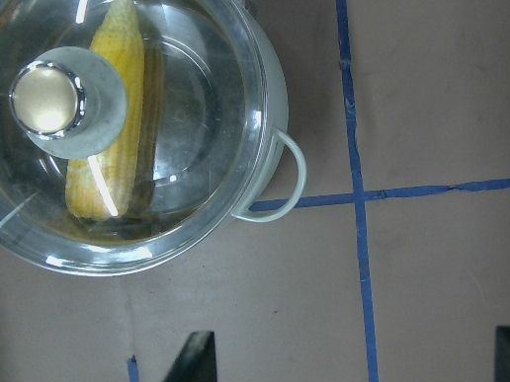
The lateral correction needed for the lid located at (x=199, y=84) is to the left.
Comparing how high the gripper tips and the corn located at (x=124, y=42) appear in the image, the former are lower.
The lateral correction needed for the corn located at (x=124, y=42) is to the left.
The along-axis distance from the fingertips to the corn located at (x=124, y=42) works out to 21 centimetres.
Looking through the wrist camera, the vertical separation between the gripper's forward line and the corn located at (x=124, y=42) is 14 centimetres up.
